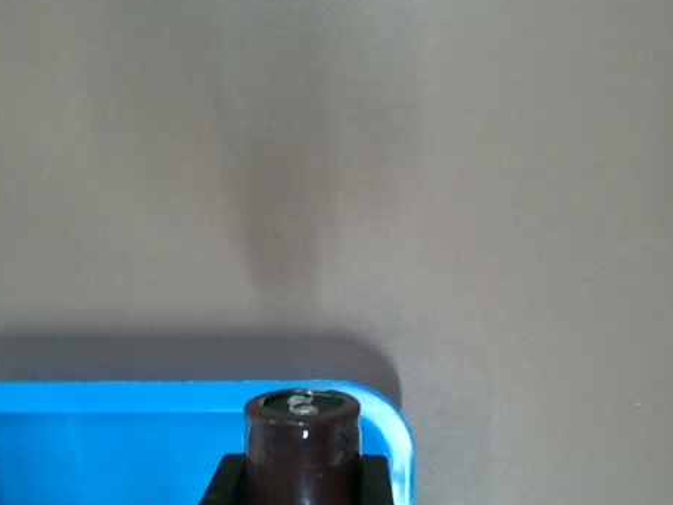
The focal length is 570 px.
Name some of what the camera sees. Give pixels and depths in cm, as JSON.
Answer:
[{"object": "electrolytic capacitor", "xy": [301, 501], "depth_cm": 13.0}]

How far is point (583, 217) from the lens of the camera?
0.260 meters

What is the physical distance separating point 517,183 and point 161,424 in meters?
0.208

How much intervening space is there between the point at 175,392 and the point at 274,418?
4.85 inches

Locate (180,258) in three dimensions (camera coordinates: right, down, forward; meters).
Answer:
(-0.073, 0.003, 0.269)

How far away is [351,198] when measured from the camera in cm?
26.2

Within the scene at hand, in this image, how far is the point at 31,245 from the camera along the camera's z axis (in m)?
0.270

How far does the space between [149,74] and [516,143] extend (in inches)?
6.48

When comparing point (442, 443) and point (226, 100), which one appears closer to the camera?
point (226, 100)

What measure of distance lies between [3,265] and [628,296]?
0.973 feet

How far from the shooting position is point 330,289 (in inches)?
10.59

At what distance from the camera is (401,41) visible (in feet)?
0.823

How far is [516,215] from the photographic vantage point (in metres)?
0.261

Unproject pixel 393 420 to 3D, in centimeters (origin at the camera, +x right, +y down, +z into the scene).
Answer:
(2.5, 7.3, 24.4)

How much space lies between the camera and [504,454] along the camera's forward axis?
28.0cm

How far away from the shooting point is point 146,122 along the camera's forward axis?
25.9cm
